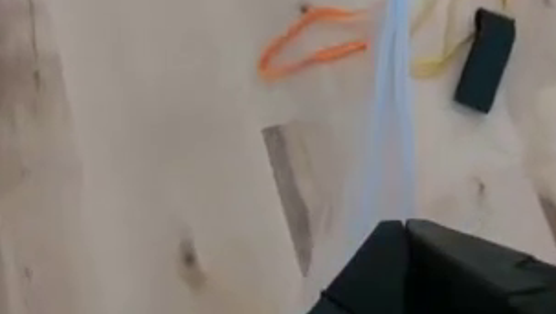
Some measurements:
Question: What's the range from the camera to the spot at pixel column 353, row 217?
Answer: Maybe 301 mm.

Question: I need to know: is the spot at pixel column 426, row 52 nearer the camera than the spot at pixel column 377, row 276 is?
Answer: No

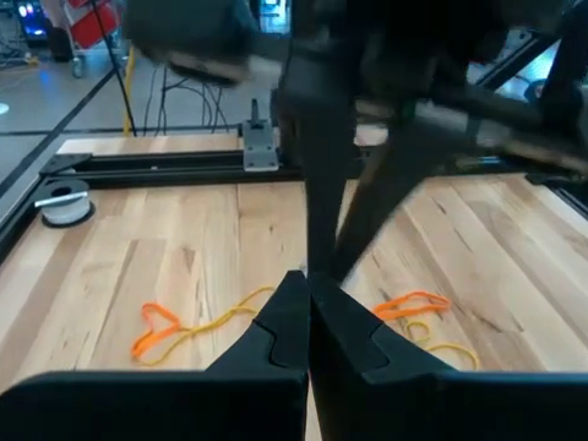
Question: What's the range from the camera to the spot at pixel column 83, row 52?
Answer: Maybe 3571 mm.

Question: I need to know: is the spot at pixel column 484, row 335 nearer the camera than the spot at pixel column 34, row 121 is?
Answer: Yes

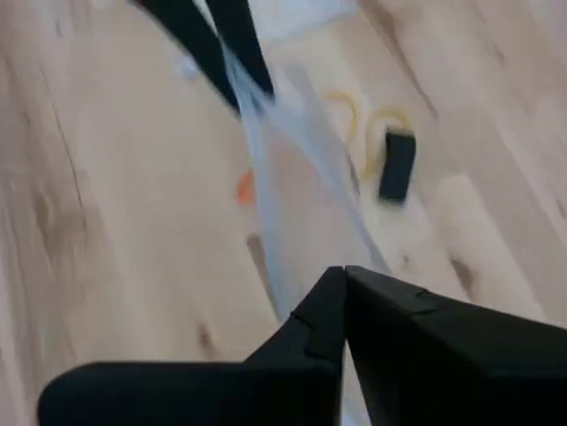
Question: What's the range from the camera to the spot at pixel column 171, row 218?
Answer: Maybe 286 mm.

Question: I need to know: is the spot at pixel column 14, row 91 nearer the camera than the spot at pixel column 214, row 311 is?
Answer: No

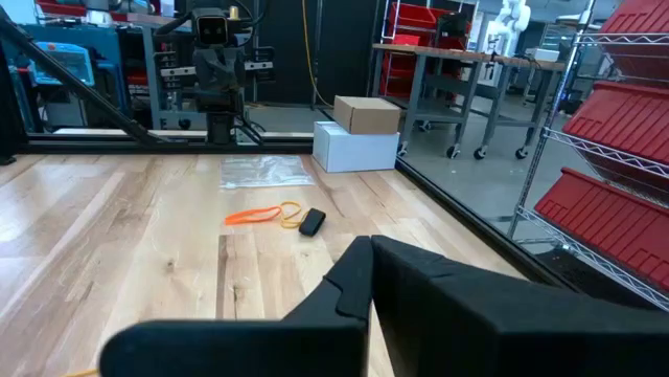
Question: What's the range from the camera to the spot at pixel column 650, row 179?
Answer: Maybe 1056 mm.

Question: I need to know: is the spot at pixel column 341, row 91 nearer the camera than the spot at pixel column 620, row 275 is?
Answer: No

